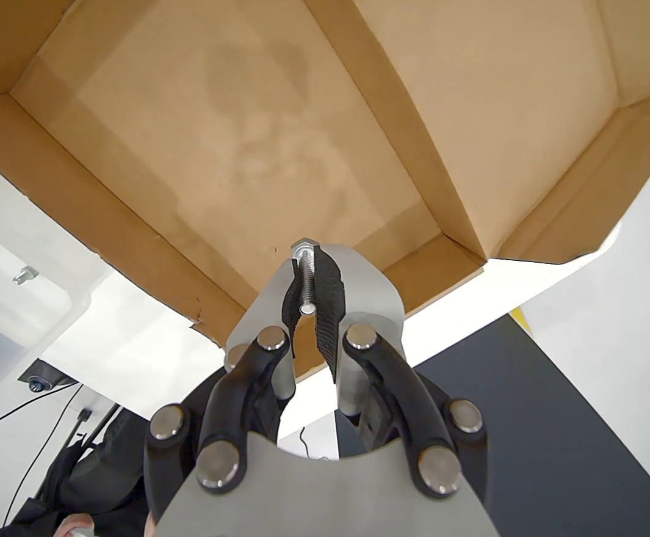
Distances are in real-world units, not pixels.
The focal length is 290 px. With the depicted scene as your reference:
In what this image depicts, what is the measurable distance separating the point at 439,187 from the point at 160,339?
12.40 inches

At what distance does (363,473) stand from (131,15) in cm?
27.9

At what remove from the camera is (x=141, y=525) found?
877mm

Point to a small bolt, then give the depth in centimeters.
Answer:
[25,273], 27.1 centimeters

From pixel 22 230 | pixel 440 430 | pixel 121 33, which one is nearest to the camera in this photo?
pixel 440 430

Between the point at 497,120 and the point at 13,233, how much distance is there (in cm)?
40.1

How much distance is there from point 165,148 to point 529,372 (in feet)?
3.294

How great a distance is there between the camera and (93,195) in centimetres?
22.1

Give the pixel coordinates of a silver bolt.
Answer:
(305,278)

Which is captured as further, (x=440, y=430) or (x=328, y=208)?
(x=328, y=208)

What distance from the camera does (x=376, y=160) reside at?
236 millimetres

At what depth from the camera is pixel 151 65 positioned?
19.8 centimetres

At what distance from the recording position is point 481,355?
3.061 ft

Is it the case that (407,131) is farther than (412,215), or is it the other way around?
(412,215)

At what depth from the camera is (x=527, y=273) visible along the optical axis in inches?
11.94

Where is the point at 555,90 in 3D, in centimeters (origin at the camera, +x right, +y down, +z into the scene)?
(17.1, -13.3, 19.9)

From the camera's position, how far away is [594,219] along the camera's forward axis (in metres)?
0.188

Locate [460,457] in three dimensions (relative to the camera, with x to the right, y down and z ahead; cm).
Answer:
(3.0, 4.2, 6.2)

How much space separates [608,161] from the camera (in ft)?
0.685
